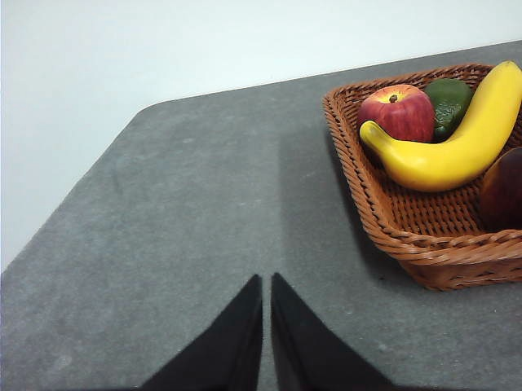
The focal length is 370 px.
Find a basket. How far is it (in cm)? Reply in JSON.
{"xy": [468, 252], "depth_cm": 19.4}
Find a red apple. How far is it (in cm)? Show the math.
Position in the image: (401, 109)
Edge pixels: (360, 106), (434, 115)
Size in pixels = √((434 − 360)² + (115 − 106)²) = 75 px
Physical size ≈ 6.5 cm
Distance = focal length × physical size / size in pixels = 370 × 6.5 / 75 = 32.1 cm
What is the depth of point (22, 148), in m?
0.764
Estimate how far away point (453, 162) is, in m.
0.290
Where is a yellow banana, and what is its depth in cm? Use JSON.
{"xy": [419, 166], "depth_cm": 28.8}
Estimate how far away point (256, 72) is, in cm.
70.0
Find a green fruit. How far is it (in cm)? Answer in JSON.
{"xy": [450, 95], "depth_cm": 35.9}
